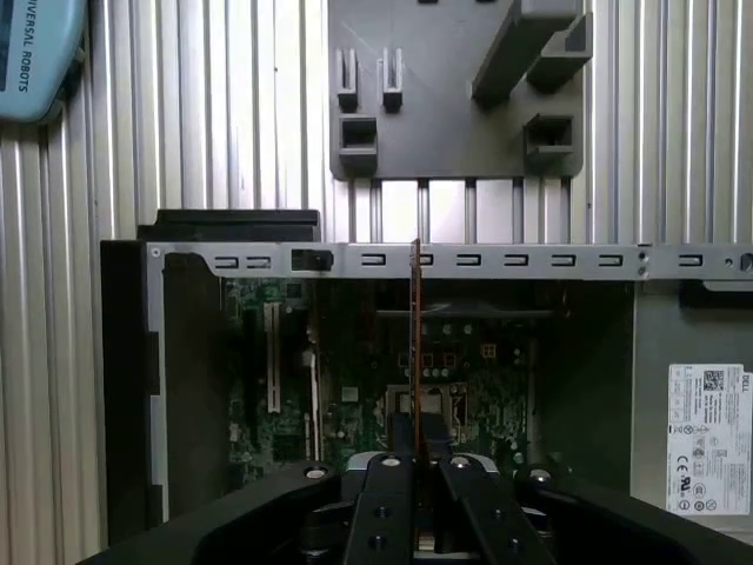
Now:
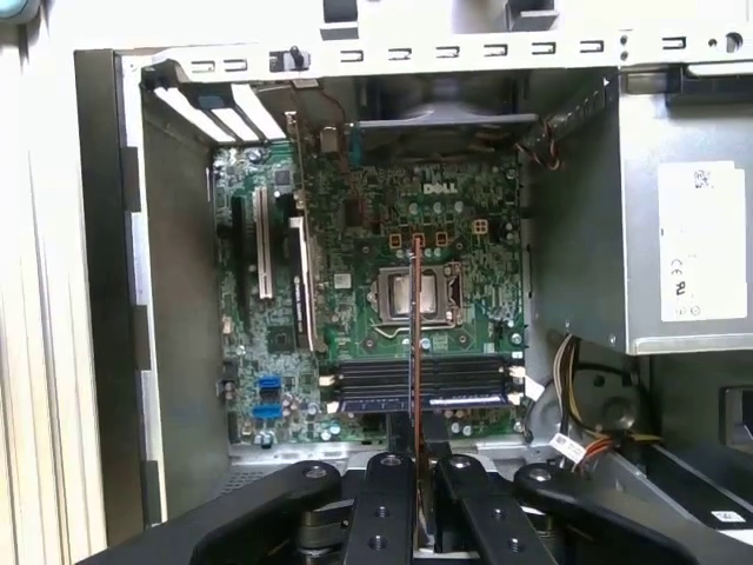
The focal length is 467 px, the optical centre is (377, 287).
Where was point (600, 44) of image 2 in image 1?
[619, 258]
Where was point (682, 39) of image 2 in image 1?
[699, 257]
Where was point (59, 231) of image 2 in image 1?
[71, 328]
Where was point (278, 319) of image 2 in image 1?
[285, 428]
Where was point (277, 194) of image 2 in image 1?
[288, 310]
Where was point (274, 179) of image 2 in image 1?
[286, 291]
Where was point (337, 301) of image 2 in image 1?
[343, 414]
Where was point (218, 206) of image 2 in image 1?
[229, 315]
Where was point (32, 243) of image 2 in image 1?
[44, 338]
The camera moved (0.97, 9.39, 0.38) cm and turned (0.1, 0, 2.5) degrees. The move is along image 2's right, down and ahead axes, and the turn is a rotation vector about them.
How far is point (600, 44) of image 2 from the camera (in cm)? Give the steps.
Match in image 1: (619, 258)
Lens distortion: small
Without the rotation = (619, 258) rotated by (-0.1, 0, -2.5) degrees = (617, 248)
Parallax in y = 248 − 44 = 204 px
Pixels from centre = 248 − 287 = -39 px
Depth = (focal length × move down − pixels from centre × move ahead) ÷ parallax = (467 × 9.39 − (-39) × 0.38) ÷ 204 = (4385.13 − (-14.82)) ÷ 204 = 4399.95 ÷ 204 = 21.6 cm
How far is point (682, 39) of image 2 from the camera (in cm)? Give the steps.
Match in image 1: (699, 257)
Lens distortion: small
Without the rotation = (699, 257) rotated by (-0.1, 0, -2.5) degrees = (697, 244)
Parallax in y = 244 − 39 = 205 px
Pixels from centre = 244 − 287 = -43 px
Depth = (focal length × move down − pixels from centre × move ahead) ÷ parallax = (467 × 9.39 − (-43) × 0.38) ÷ 205 = (4385.13 − (-16.34)) ÷ 205 = 4401.47 ÷ 205 = 21.5 cm
